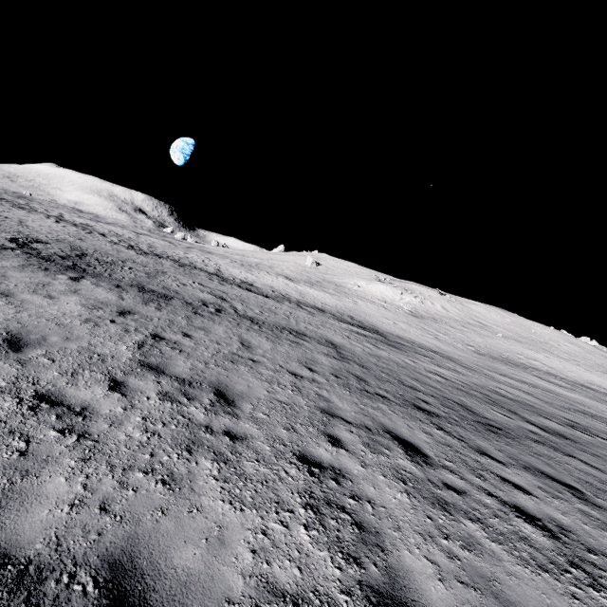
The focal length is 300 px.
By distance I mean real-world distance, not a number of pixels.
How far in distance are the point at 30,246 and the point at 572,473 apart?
23984 mm

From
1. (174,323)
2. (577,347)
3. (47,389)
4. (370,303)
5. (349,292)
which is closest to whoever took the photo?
(47,389)

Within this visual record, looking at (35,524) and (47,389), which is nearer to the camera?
(35,524)

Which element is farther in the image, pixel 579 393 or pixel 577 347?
pixel 577 347

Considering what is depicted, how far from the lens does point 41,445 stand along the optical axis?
3.68m

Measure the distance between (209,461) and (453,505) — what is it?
160 inches

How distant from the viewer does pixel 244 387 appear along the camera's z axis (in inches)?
278

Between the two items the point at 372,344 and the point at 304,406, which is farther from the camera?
the point at 372,344

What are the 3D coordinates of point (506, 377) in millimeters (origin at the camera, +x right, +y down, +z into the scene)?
(15710, 5676, 23438)

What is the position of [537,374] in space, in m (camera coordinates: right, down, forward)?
(22.87, 6.91, 29.69)

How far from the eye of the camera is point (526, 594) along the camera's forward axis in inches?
146

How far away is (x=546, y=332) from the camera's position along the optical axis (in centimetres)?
5812

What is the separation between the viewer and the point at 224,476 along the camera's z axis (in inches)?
161

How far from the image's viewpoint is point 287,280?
45906 mm

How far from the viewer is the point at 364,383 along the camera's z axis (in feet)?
33.9

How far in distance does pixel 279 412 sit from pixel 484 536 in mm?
3893

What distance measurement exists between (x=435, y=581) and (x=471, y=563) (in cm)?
80

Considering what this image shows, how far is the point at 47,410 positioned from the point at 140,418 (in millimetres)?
1204

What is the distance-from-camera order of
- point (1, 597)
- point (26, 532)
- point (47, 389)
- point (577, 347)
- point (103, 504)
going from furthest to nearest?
1. point (577, 347)
2. point (47, 389)
3. point (103, 504)
4. point (26, 532)
5. point (1, 597)

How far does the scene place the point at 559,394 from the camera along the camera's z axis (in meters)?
23.1

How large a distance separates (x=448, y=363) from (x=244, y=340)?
15776mm

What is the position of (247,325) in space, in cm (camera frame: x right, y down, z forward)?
(-248, 98, 1333)

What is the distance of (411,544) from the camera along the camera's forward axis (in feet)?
12.9
